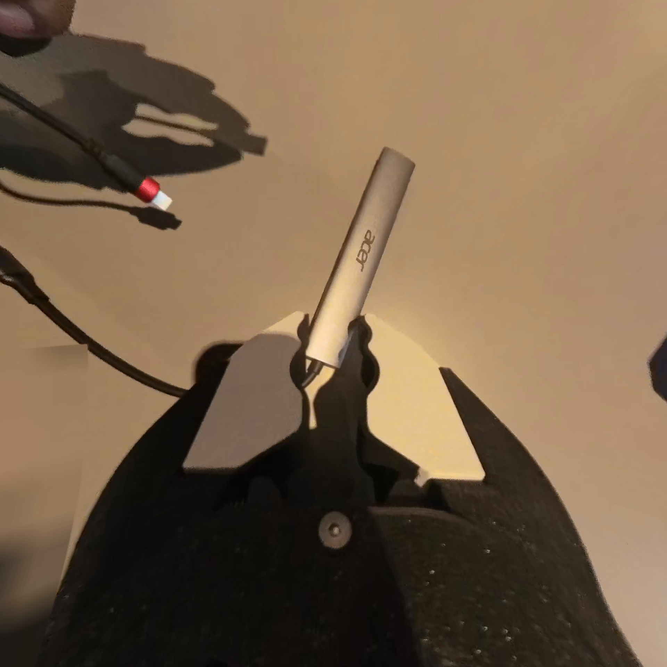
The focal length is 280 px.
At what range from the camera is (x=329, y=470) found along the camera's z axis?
13.5 centimetres

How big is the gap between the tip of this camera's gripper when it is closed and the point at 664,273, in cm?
20.4

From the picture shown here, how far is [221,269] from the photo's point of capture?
0.149 meters

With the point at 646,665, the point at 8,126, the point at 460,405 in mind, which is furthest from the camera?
the point at 8,126

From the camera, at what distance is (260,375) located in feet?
0.283

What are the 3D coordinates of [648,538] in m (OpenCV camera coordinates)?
(0.159, 0.104, 0.141)

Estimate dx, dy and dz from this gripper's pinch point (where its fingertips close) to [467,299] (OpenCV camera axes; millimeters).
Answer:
(75, -8, 14)

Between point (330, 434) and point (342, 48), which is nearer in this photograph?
point (330, 434)

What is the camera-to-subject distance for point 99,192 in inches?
5.93

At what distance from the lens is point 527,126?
0.181 meters

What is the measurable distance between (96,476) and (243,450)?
11.3cm

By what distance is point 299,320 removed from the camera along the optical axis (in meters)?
0.116

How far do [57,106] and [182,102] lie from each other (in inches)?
2.64

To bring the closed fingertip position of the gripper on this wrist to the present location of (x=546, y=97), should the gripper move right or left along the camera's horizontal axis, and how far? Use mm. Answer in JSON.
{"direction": "right", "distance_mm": 142}

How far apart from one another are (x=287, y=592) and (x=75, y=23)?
11.66 inches

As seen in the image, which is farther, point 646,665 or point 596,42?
point 596,42

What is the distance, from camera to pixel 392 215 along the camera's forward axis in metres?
0.155

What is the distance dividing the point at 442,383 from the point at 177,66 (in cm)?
23.2

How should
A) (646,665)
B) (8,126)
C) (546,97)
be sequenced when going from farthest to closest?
(546,97)
(8,126)
(646,665)

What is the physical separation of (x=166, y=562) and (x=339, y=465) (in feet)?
0.330

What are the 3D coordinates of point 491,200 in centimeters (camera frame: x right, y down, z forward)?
(9.6, -8.1, 16.9)

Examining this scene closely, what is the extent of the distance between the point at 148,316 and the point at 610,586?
26.4 centimetres

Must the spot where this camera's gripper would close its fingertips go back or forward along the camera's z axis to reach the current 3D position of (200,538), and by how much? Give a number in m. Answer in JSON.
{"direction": "back", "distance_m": 0.096}

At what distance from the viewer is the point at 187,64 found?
0.169 metres

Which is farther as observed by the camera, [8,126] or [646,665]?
[8,126]

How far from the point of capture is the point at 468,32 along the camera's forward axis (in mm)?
191

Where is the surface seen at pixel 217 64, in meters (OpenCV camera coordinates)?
(-0.071, -0.164, 0.170)
